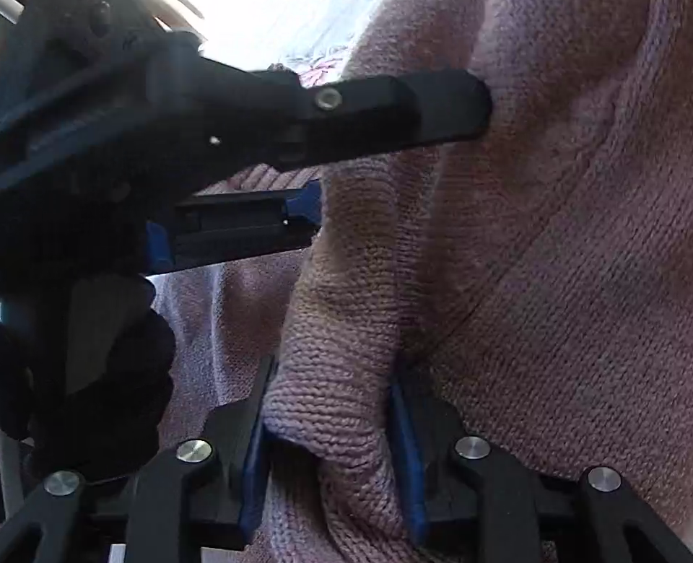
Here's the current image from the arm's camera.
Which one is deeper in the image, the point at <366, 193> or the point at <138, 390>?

the point at <138, 390>

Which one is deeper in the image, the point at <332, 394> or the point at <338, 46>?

the point at <338, 46>

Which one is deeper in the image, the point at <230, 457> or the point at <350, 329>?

the point at <350, 329>

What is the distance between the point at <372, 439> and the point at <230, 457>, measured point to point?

0.030 metres

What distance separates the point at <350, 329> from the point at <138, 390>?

0.083 metres

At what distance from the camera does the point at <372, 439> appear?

0.091 metres

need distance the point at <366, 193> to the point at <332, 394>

0.052 metres

